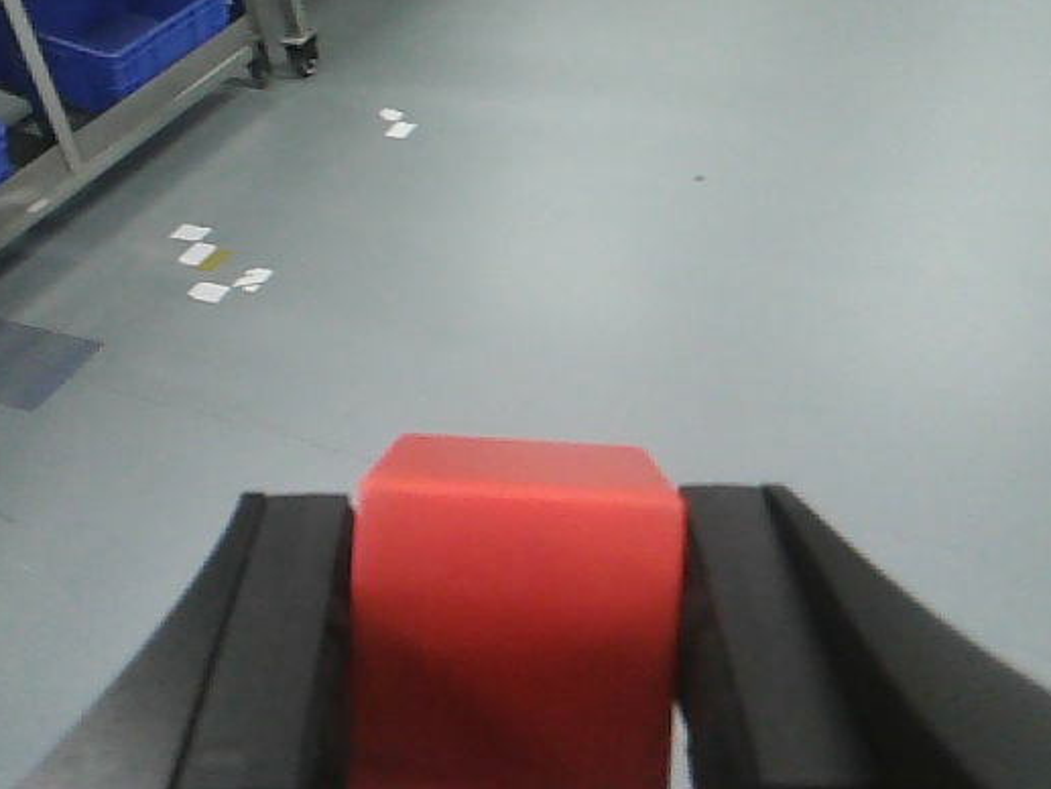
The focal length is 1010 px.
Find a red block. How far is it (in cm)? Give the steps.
Location: (519, 564)
Edge pixels: (353, 620), (675, 626)
Size in the image = sqrt((675 - 353)**2 + (626 - 620)**2) = 322 px
Physical size ~ 3.3 cm
Distance = focal length * physical size / size in the image = 1010 * 3.3 / 322 = 10.4 cm
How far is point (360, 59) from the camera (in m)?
2.549
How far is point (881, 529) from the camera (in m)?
1.240
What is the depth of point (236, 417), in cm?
154.6
